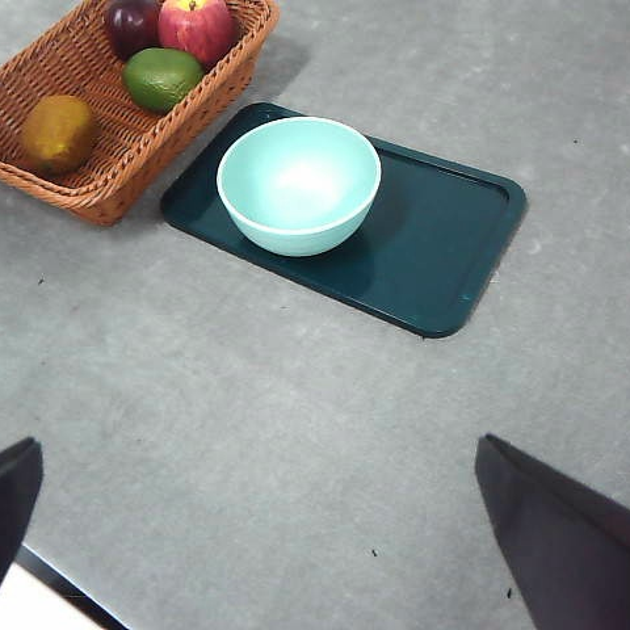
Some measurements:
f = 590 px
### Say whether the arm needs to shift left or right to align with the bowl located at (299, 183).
right

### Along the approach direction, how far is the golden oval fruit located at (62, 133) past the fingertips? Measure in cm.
40.8 centimetres

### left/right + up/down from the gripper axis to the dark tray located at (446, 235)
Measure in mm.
right: 145 millimetres; down: 37 millimetres

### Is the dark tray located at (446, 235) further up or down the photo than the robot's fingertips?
up

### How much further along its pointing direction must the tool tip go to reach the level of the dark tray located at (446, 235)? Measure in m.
0.343 metres

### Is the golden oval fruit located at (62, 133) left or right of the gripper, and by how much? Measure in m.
left: 0.162 metres

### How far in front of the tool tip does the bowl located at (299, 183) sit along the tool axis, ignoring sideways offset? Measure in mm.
383 millimetres

